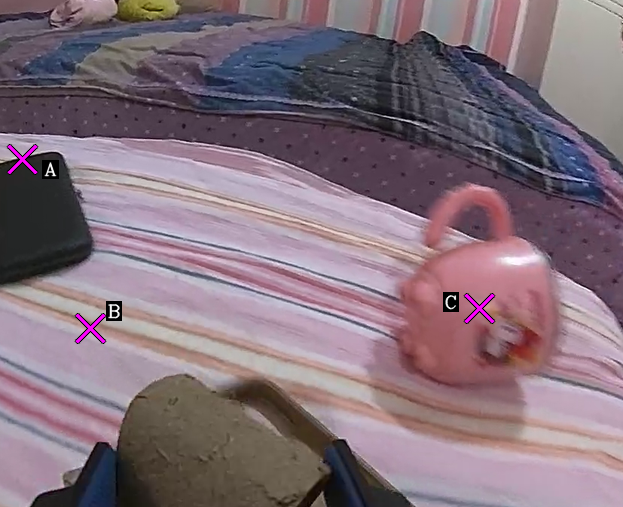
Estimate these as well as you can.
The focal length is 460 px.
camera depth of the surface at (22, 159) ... 33.5 cm.
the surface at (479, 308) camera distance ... 21.1 cm.
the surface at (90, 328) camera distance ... 22.3 cm.
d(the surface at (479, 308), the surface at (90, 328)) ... 19.7 cm.
